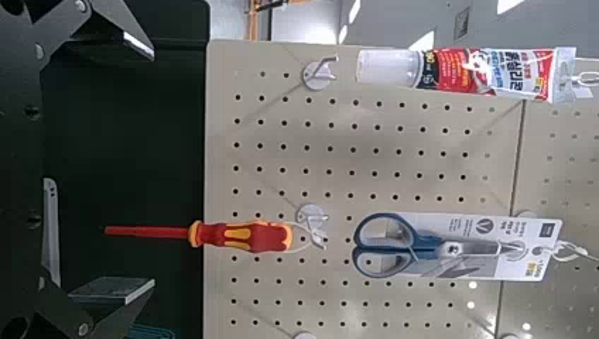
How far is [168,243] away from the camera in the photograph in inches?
16.07

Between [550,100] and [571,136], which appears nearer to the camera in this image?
[550,100]

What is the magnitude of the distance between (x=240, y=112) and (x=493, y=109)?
31.7 cm

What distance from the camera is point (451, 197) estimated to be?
39.5 cm

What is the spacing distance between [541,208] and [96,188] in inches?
23.00

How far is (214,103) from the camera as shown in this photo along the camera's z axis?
373mm

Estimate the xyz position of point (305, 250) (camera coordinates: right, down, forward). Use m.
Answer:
(0.006, 0.100, 0.396)

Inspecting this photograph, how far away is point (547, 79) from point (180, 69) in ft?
1.32

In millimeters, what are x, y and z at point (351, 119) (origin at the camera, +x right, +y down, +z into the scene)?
(62, -67, 380)

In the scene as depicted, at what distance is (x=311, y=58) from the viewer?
372 mm

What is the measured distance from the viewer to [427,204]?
395mm

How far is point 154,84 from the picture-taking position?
1.280 feet

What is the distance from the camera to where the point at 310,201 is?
389 millimetres

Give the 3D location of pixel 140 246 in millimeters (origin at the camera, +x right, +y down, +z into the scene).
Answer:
(-215, 98, 407)

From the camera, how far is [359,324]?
1.340ft

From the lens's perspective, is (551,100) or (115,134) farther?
(115,134)

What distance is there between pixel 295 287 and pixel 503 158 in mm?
316

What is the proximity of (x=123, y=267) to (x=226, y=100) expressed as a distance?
10.37 inches

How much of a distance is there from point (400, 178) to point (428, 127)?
0.07 metres

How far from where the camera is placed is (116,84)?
38.8 cm

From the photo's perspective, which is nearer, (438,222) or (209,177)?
(438,222)
